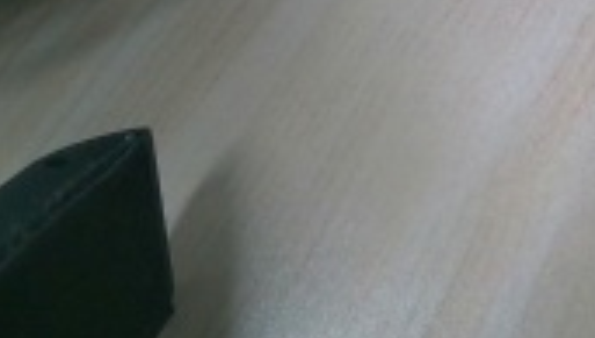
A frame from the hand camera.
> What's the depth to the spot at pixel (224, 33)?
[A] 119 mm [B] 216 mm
[A]
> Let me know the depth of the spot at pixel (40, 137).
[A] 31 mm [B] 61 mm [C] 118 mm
[C]
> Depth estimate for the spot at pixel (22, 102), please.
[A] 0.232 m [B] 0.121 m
[B]
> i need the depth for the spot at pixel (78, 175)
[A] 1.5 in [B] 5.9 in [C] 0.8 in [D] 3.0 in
[D]
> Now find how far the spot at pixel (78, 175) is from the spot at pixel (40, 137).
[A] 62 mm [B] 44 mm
[B]
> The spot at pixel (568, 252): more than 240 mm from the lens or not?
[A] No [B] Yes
[A]
